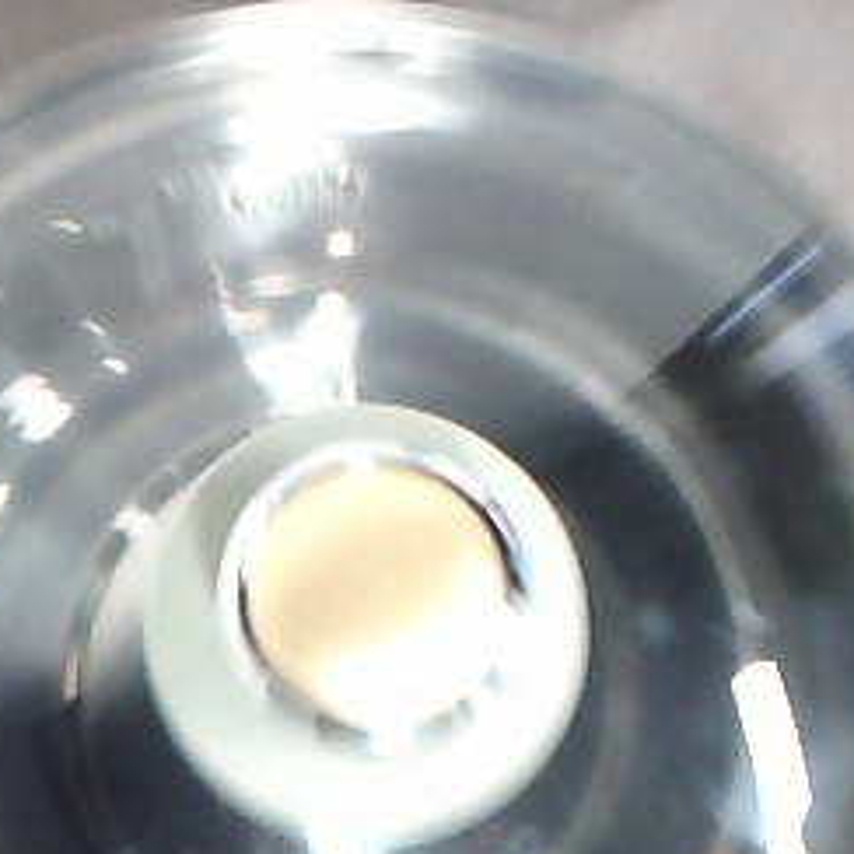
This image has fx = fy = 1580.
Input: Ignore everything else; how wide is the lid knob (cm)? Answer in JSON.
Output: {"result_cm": 3.6}
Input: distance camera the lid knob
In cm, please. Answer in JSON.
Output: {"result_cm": 23.4}
